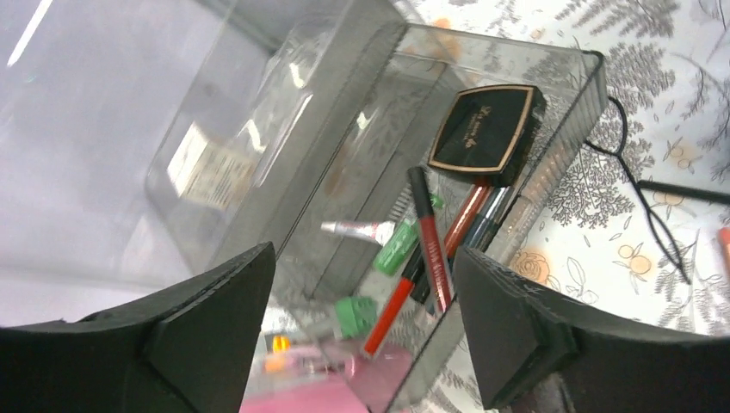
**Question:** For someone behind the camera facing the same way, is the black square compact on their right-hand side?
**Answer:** yes

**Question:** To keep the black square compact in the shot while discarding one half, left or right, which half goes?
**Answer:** left

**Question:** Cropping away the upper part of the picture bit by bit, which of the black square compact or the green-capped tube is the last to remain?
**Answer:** the green-capped tube

